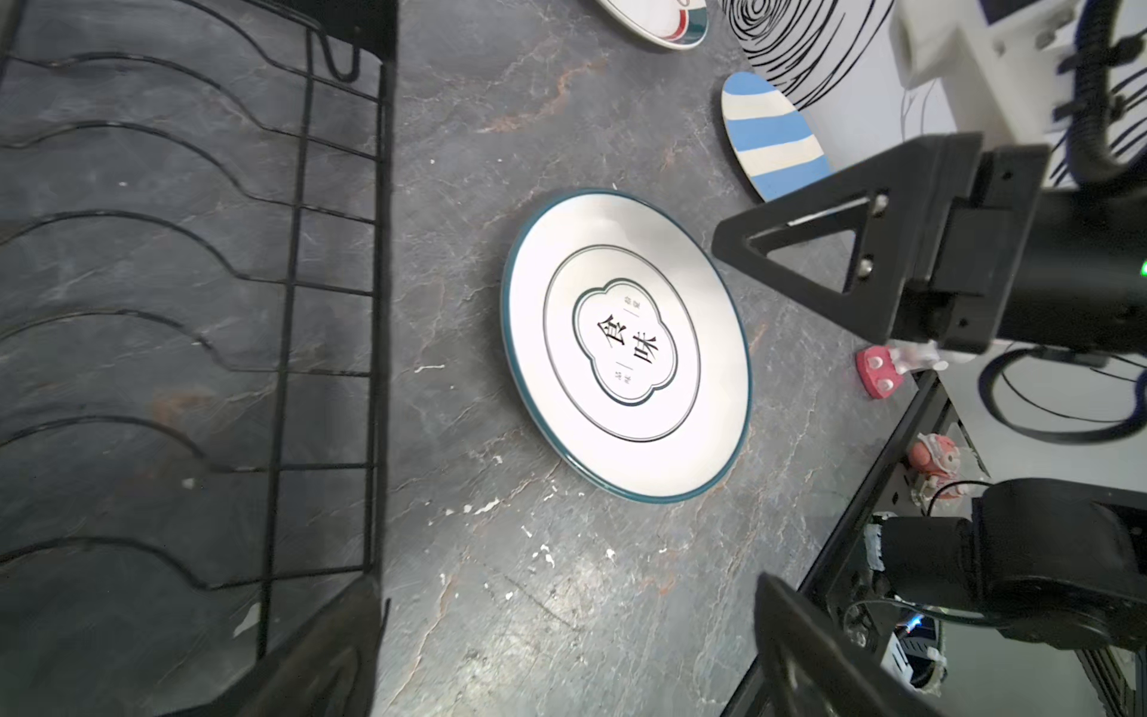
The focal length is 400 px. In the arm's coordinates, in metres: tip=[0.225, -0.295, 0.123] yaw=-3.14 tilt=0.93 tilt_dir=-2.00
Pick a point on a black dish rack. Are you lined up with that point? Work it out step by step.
Black dish rack: pixel (197, 145)
Spot straight below the gripper: (443, 558)
Offset right in the picture ≈ -0.129 m
Offset up in the picture ≈ 0.166 m
Picture right, in the arm's axes = (cos(yaw), sin(yaw)) = (cos(-3.14), sin(-3.14)) = (-1.000, -0.002)
Picture up, in the arm's axes = (-sin(yaw), cos(yaw)) = (0.002, -1.000)
Move = offset right · picture right + offset up · picture up = -0.129 · (-1.000, -0.002) + 0.166 · (0.002, -1.000) = (0.129, -0.166) m
New position = tip + move = (0.225, -0.295) + (0.129, -0.166) = (0.354, -0.461) m
Length of the move = √(0.129² + (-0.166)²) = 0.210 m
Lined up (within 0.02 m)? 0.210 ≥ 0.02, so no
